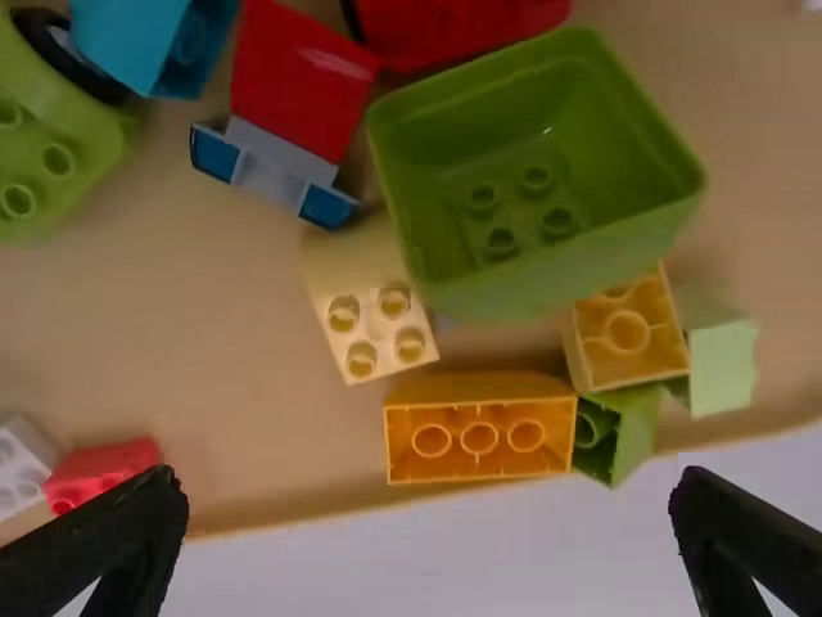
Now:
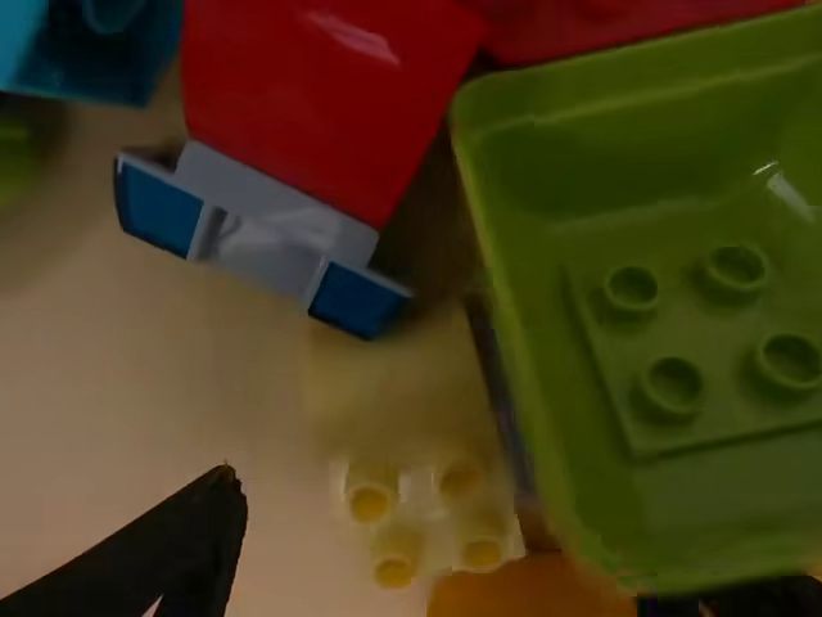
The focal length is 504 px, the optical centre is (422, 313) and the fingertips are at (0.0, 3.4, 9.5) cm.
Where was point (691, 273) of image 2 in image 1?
[513, 184]
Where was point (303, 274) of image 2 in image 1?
[295, 191]
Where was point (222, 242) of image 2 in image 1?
[250, 173]
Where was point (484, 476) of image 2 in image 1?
[408, 305]
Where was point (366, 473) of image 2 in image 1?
[340, 305]
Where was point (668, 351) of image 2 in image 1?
[497, 225]
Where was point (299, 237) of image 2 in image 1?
[293, 169]
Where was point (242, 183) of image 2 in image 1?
[260, 139]
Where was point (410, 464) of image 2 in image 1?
[365, 300]
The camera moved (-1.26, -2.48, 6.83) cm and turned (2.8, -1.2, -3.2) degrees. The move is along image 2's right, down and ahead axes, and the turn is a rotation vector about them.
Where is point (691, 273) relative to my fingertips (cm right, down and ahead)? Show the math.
Same point in image 1: (513, 184)
Lens distortion: small
Corrected for the turn = (513, 184) rotated by (-2.8, 1.2, 3.2) degrees = (529, 215)
Parallax in x = 529 - 691 = -162 px
Pixels from centre = 529 - 422 = 107 px
Depth = (focal length * move right - pixels from centre * move ahead) / parallax = (504 * (-1.26) - 107 * 6.83) / (-162) = (-635.04 - 730.81) / (-162) = -1365.85 / (-162) = 8.4 cm
Right of the camera = (x - centre x) * depth / focal length = (691 - 422) * 8.4 / 504 = 4.5 cm
Down from the camera = (y - centre y) * depth / focal length = (273 - 313) * 8.4 / 504 = -0.7 cm
From the fingertips = (right, down, depth) - fingertips = (4.5, -0.7, 8.4) - (0.0, 3.4, 9.5) = (4.5, -4.1, -1.1) cm
Would the fingertips close on that exact spot? no
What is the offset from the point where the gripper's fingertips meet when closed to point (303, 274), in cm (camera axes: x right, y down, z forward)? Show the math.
Same point in image 1: (295, 191)
Lens distortion: small
Corrected for the turn = (295, 191) rotated by (-2.8, 1.2, 3.2) degrees = (314, 211)
Parallax in y = 211 - 274 = -63 px
Pixels from centre = 211 - 313 = -102 px
Depth = (focal length * move down - pixels from centre * move ahead) / parallax = (504 * (-2.48) - (-102) * 6.83) / (-63) = (-1249.92 - (-696.66)) / (-63) = -553.26 / (-63) = 8.8 cm
Right of the camera = (x - centre x) * depth / focal length = (303 - 422) * 8.8 / 504 = -2.1 cm
Down from the camera = (y - centre y) * depth / focal length = (274 - 313) * 8.8 / 504 = -0.7 cm
From the fingertips = (right, down, depth) - fingertips = (-2.1, -0.7, 8.8) - (0.0, 3.4, 9.5) = (-2.1, -4.1, -0.7) cm
Would the fingertips close on that exact spot? no
